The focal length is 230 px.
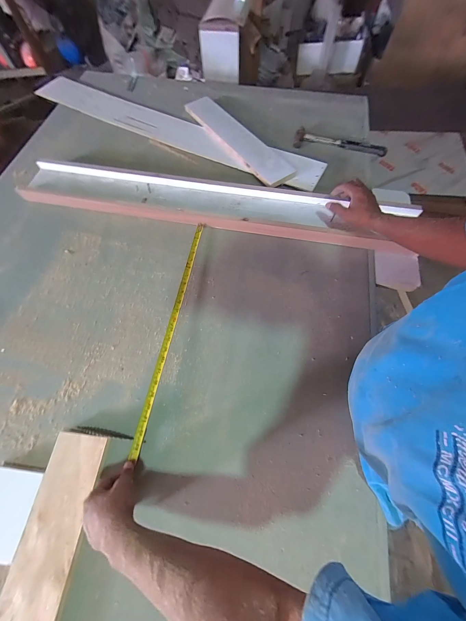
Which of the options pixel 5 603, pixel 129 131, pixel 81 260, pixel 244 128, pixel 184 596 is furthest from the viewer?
pixel 129 131

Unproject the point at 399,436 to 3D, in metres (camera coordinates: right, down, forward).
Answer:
(0.171, 0.129, 0.240)

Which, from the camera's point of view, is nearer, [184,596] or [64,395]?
[184,596]

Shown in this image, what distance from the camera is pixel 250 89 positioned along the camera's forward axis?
98.3 centimetres

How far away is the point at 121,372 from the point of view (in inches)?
21.59

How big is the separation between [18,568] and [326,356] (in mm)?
701

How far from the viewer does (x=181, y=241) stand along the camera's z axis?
2.259ft

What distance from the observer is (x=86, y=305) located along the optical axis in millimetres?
617

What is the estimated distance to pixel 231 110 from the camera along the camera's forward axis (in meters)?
0.96

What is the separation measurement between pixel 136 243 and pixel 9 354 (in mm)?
423

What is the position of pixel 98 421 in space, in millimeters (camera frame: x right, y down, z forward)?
(-292, 239, 506)

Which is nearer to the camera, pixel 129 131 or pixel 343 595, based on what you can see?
pixel 343 595

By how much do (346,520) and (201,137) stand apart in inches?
45.24

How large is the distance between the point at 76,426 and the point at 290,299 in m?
0.57

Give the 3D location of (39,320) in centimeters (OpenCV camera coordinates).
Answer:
(-50.4, 2.7, 60.9)

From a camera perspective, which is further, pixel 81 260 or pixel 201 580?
pixel 81 260

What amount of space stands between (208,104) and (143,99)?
303mm

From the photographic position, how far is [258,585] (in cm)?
25.2

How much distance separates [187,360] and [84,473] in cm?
28.7

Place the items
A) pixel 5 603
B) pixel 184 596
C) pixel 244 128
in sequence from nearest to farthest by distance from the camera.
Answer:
pixel 184 596, pixel 5 603, pixel 244 128

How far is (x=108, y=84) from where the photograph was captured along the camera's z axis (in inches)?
41.18

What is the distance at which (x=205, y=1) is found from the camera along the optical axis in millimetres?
1697

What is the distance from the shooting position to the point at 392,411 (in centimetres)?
28.6
